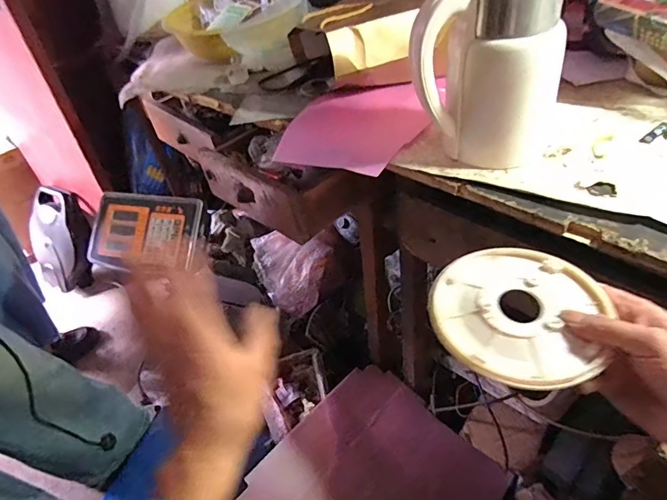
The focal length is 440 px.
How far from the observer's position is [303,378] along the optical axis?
1.141 meters

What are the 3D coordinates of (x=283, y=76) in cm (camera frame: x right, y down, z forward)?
(-11.3, -38.8, 97.1)

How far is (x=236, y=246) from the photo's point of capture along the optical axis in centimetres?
136.6

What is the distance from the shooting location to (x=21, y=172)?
165.6 centimetres

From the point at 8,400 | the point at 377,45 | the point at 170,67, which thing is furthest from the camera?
the point at 170,67

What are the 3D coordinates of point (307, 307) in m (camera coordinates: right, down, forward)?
(-0.078, 0.171, 1.313)

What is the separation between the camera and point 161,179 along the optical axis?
1.744m

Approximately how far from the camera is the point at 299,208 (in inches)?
30.78

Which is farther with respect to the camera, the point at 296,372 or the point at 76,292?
the point at 76,292

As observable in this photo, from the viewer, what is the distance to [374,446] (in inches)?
39.77

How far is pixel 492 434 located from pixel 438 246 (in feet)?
1.629

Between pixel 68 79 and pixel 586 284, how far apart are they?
1879 mm

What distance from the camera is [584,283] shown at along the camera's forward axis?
1.318ft

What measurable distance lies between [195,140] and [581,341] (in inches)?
38.11

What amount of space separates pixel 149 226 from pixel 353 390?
60.8cm

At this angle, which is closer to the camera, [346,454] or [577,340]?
[577,340]

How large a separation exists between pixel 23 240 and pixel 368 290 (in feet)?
4.797

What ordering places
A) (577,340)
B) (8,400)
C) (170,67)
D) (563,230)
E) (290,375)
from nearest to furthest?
(577,340)
(563,230)
(8,400)
(170,67)
(290,375)

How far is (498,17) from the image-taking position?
0.521 m

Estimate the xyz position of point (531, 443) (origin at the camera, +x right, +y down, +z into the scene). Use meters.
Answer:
(0.411, 0.403, 0.932)

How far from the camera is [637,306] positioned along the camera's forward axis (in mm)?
370

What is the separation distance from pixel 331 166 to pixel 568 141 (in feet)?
1.167

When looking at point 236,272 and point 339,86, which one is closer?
point 339,86
